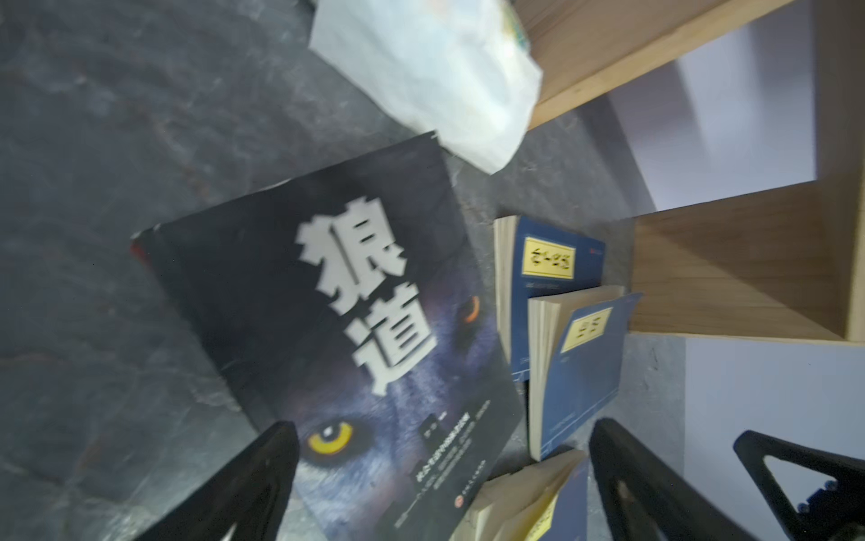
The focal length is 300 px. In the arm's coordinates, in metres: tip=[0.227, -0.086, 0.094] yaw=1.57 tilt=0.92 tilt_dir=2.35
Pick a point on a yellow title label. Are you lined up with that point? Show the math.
Yellow title label: pixel (548, 260)
Spot straight below the gripper: (330, 395)
Error right in the image ≈ 0.202 m
Error up in the image ≈ 0.080 m
Image right, in the arm's axes = (cos(yaw), sin(yaw)) = (cos(1.57), sin(1.57)) = (0.001, 1.000)
Image up, in the arm's axes = (-sin(yaw), cos(yaw)) = (-1.000, 0.001)
Move = error right * image right + error up * image up = 0.202 * (0.001, 1.000) + 0.080 * (-1.000, 0.001) = (-0.080, 0.202) m
Goal = tip + move = (0.227, -0.086) + (-0.080, 0.202) = (0.147, 0.116) m
Length of the move = sqrt((-0.080)^2 + 0.202^2) = 0.217 m
Lined up (within 0.02 m)? 0.217 >= 0.02, so no
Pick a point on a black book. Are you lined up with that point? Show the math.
Black book: pixel (322, 282)
Spot straight below the gripper: (330, 395)
Error right in the image ≈ -0.007 m
Error up in the image ≈ 0.051 m
Image right, in the arm's axes = (cos(yaw), sin(yaw)) = (cos(1.57), sin(1.57)) = (0.001, 1.000)
Image up, in the arm's axes = (-sin(yaw), cos(yaw)) = (-1.000, 0.001)
Move = error right * image right + error up * image up = -0.007 * (0.001, 1.000) + 0.051 * (-1.000, 0.001) = (-0.051, -0.007) m
Goal = tip + move = (0.227, -0.086) + (-0.051, -0.007) = (0.176, -0.093) m
Length of the move = sqrt((-0.051)^2 + (-0.007)^2) = 0.051 m
Lined up (within 0.02 m)? 0.051 >= 0.02, so no
